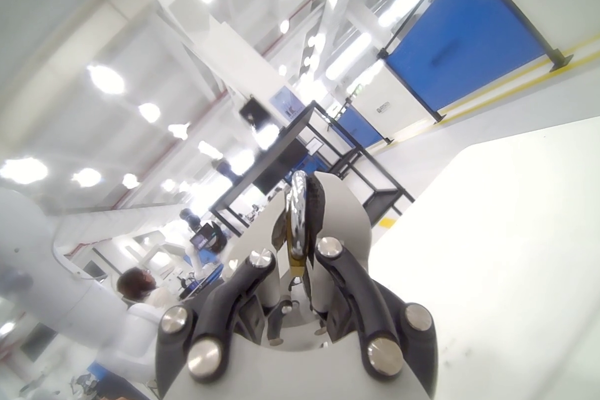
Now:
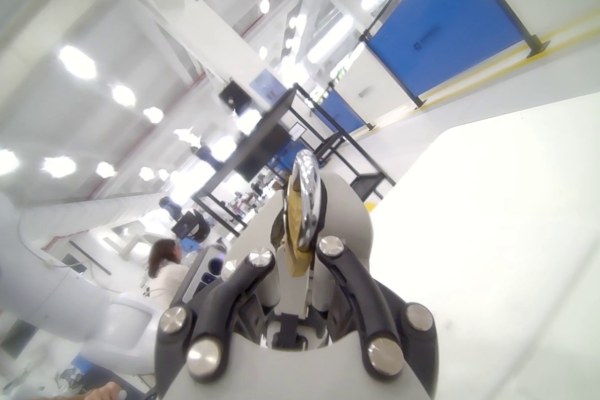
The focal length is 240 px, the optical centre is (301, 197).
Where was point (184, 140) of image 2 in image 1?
[205, 153]
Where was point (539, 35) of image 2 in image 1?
[562, 49]
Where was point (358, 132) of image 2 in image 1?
[375, 146]
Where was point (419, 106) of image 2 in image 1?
[439, 121]
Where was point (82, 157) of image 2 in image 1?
[109, 169]
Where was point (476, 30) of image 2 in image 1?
[496, 44]
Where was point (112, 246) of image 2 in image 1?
[133, 255]
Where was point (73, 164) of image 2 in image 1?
[99, 175]
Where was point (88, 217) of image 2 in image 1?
[111, 226]
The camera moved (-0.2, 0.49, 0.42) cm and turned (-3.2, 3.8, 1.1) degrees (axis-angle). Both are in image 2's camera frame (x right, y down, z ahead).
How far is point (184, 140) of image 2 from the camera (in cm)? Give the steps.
Same point in image 1: (205, 153)
Lens distortion: small
With the camera's turn undone = (205, 153) rotated by (3.2, -3.8, -1.1) degrees = (184, 140)
Shift in x = 184 - 184 = 0 px, too small to triangulate
Depth by eye ≈ 442.6 cm
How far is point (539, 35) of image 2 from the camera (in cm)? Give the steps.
Same point in image 1: (562, 49)
Lens distortion: too large to triangulate
Depth by eye ≈ 165.1 cm
